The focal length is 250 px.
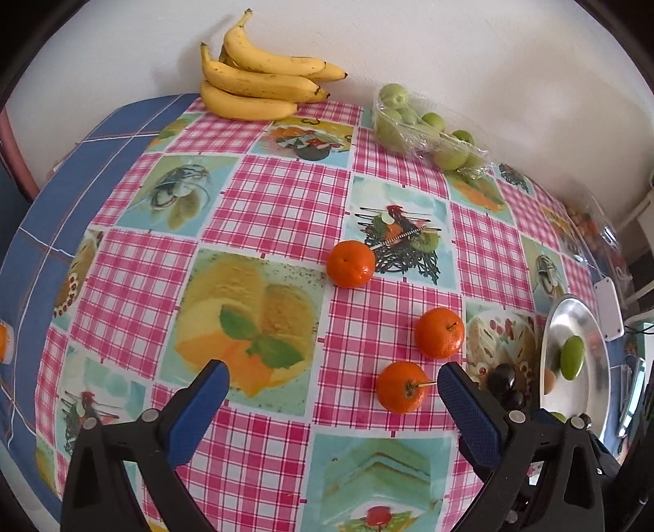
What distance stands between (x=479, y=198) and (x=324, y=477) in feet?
1.19

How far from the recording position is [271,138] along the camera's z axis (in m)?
0.27

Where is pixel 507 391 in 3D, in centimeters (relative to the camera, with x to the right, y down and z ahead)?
(15.8, 9.3, 17.0)

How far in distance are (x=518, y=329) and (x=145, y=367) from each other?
0.36 meters

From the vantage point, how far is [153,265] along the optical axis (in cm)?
18.3

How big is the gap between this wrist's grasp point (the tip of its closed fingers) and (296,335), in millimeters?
58

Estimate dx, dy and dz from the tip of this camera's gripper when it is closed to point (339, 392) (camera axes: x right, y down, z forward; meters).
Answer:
(0.006, 0.040, 0.039)

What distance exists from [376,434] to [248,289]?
14.8cm

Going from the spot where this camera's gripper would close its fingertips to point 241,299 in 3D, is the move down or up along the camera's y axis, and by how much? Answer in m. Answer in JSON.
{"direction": "up", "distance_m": 0.026}

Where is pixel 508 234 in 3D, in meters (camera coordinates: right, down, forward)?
(0.239, -0.073, 0.272)

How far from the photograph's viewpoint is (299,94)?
257mm

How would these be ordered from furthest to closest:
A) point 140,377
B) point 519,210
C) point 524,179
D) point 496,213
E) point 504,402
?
point 524,179 > point 519,210 > point 496,213 > point 504,402 > point 140,377

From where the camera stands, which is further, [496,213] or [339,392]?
[496,213]

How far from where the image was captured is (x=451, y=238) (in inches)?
9.75

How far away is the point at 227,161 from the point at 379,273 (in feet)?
0.69

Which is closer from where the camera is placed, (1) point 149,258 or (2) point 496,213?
(1) point 149,258

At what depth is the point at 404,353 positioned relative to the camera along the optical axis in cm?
18.9

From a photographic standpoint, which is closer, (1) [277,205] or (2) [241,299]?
(2) [241,299]

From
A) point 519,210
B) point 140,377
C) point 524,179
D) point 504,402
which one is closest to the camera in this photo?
point 140,377

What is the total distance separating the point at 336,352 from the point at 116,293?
0.673 ft

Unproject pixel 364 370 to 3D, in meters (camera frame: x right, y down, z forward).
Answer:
(0.025, 0.061, 0.179)

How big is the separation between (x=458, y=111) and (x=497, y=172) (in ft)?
0.42

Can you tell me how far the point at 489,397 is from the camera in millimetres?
73

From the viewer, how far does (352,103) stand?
0.35 m

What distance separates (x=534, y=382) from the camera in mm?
194

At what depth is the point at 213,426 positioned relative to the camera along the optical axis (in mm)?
144

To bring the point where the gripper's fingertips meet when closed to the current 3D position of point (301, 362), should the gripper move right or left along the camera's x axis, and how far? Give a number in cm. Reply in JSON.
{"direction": "left", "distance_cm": 2.1}
